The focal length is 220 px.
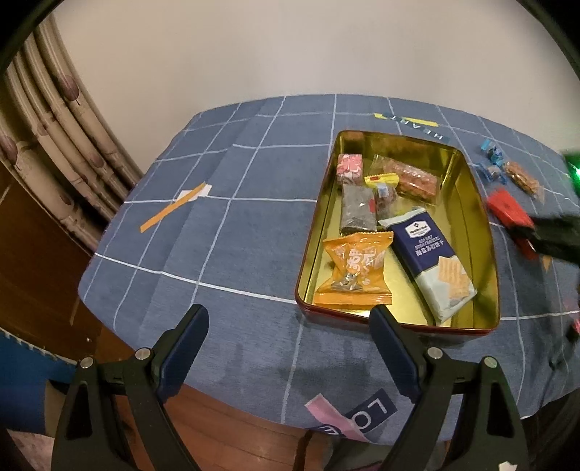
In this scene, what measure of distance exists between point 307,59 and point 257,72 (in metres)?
0.130

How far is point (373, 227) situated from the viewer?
202mm

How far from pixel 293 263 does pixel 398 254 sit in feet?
0.359

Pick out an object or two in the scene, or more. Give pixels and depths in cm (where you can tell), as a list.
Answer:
- curtain (54, 120)
- dark packet (357, 210): 21.3 cm
- navy cracker pack (431, 257): 18.1 cm
- clear-wrapped brown bar (410, 178)
- orange packet (353, 272): 17.8 cm
- red packet (506, 208)

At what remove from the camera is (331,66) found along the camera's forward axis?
377 mm

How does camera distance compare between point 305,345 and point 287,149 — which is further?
point 287,149

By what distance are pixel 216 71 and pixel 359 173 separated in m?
0.492

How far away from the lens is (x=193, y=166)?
0.369 meters

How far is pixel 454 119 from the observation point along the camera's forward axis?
331 mm

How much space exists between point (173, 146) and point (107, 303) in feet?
1.247

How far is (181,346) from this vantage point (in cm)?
7.5

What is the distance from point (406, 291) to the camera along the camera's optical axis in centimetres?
18.9

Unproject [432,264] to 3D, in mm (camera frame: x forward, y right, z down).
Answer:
(178, 134, 17)

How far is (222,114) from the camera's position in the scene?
48.3cm

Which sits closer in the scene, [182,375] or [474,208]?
[182,375]

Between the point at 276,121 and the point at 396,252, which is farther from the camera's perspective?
the point at 276,121

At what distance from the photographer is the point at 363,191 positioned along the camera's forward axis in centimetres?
22.5

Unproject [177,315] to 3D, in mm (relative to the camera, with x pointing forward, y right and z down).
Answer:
(219, -125, 76)
